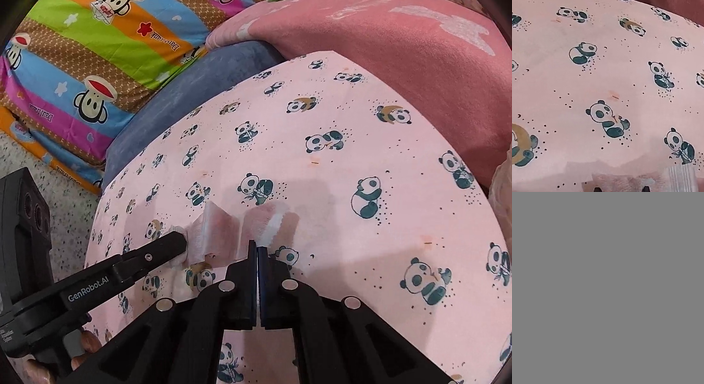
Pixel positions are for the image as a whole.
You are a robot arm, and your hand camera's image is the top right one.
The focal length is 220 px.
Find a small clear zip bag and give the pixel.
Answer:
[653, 190]

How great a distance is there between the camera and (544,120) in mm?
153

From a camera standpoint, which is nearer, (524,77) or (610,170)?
(610,170)

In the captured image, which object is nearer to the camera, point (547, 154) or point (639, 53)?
point (547, 154)

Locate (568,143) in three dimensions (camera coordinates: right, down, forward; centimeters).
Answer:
(-2.8, 3.2, 14.9)

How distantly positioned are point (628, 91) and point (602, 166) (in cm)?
7.6

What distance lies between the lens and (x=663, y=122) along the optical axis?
0.19m

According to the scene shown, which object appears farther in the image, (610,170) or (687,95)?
(687,95)

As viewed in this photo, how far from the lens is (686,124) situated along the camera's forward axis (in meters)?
0.20

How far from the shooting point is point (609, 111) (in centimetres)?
17.6

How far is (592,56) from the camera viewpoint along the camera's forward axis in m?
0.21

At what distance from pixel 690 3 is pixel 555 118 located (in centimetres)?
43.4

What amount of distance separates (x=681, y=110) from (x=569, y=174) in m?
0.13

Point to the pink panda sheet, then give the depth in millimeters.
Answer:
(512, 91), 158 millimeters

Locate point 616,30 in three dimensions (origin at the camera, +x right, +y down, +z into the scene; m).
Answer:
(0.009, -0.076, 0.244)

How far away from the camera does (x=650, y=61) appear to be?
231 millimetres

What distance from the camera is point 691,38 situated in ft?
1.00

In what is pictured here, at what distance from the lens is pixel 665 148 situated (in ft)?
0.57

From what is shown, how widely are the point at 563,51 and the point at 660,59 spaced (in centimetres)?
10.8
